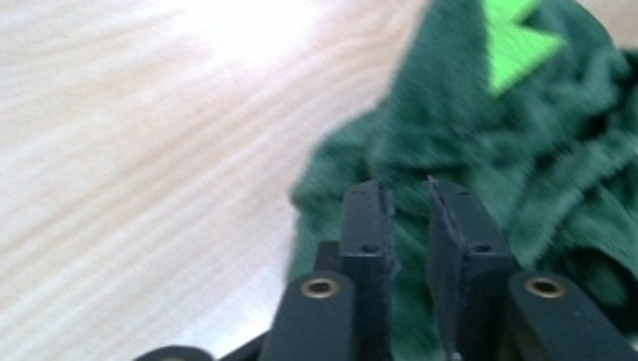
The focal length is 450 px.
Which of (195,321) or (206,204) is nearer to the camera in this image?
(195,321)

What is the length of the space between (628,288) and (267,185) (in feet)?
0.507

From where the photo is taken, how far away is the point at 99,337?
178 mm

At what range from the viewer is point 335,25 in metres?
0.268

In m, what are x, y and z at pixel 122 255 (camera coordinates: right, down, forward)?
(-0.082, 0.032, 0.195)

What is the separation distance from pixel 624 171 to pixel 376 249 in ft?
0.466

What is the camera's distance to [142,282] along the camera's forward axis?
0.189 metres

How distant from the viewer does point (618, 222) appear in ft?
0.493

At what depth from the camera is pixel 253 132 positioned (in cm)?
22.8

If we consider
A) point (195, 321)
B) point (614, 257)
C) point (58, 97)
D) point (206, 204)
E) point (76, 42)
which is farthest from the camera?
point (76, 42)

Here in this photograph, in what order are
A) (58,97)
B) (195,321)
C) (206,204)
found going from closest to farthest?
(195,321) < (206,204) < (58,97)

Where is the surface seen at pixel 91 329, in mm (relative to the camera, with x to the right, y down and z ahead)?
(-88, 58, 180)

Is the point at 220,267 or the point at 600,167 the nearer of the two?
the point at 600,167

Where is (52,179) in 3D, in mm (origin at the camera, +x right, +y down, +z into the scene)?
(-121, 0, 214)

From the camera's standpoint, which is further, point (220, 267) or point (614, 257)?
point (220, 267)

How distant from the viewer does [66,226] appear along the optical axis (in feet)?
0.663

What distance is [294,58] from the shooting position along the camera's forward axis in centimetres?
25.4

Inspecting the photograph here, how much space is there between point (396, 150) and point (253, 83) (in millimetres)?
150

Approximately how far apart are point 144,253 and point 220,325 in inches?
1.83

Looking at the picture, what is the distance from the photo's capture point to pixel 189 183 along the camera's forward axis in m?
0.213

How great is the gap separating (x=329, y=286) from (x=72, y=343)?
5.94 inches

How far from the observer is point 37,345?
0.177m

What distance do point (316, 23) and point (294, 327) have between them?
0.777ft
